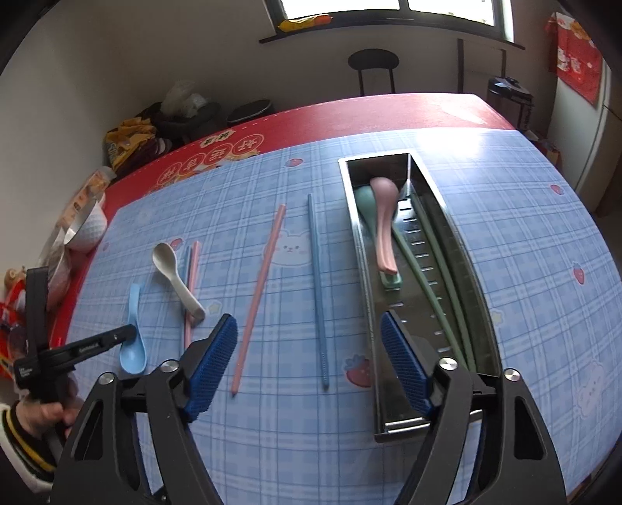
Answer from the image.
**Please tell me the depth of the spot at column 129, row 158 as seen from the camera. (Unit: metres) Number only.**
0.685

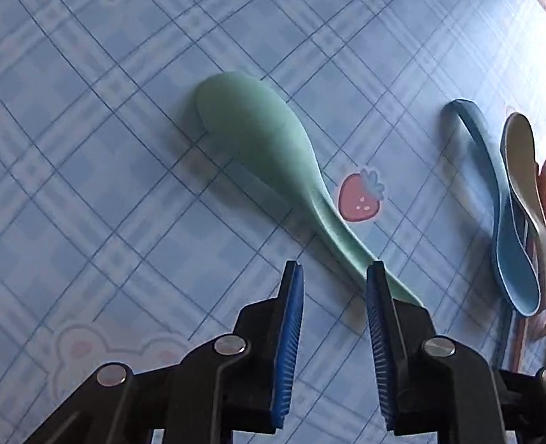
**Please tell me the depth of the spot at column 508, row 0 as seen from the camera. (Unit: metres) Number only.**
0.274

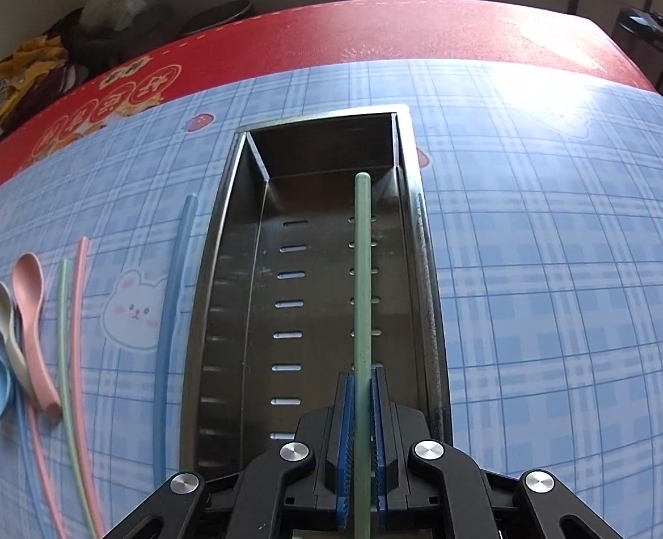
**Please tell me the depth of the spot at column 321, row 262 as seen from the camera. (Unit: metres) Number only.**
0.179

